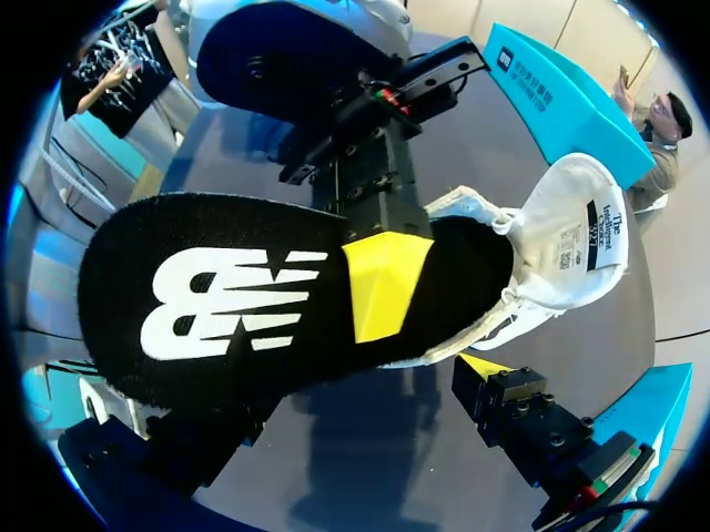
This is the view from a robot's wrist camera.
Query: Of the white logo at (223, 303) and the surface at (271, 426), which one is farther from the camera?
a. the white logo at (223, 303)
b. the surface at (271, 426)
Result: b. the surface at (271, 426)
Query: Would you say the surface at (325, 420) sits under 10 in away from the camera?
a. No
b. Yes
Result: b. Yes
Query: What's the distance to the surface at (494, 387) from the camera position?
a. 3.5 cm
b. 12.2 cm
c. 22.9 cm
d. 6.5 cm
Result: d. 6.5 cm
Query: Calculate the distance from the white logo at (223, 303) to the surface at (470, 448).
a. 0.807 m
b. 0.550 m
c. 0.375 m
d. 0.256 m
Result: d. 0.256 m
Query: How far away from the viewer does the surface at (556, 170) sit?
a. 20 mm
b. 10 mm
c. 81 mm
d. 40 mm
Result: c. 81 mm
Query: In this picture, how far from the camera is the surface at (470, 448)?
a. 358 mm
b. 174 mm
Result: b. 174 mm
